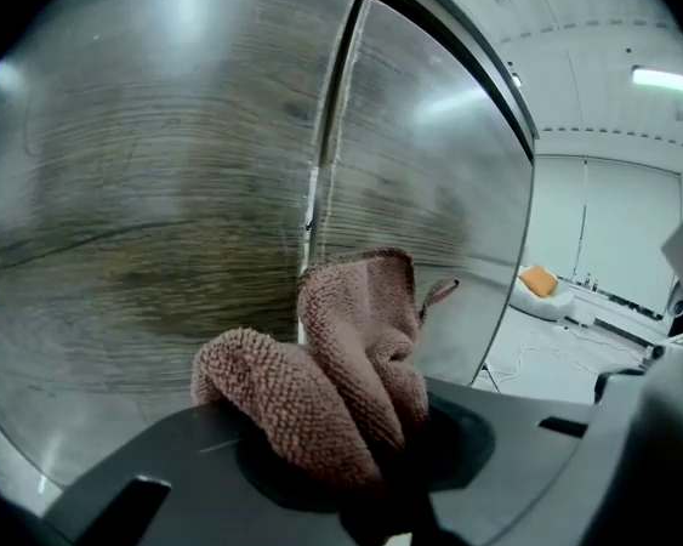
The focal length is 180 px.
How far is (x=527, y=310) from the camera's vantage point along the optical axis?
4.568ft

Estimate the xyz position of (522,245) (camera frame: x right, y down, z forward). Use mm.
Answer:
(324, -55, 243)

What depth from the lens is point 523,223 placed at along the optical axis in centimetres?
22.6

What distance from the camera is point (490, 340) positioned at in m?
0.283

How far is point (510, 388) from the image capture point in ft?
1.621

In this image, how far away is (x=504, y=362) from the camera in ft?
2.183

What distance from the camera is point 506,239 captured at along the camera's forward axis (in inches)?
8.36

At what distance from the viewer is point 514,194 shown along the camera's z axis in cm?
19.5

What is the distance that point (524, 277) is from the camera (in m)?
1.573

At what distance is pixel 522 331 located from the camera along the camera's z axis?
993 mm
